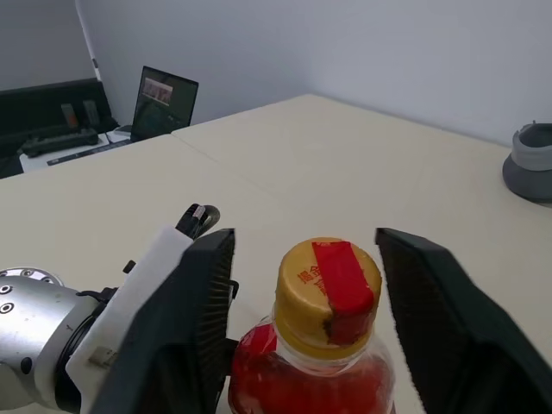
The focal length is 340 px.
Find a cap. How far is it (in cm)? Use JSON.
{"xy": [329, 291], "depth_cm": 7.9}
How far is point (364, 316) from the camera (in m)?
0.077
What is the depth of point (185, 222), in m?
0.174
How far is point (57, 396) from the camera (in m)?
0.149
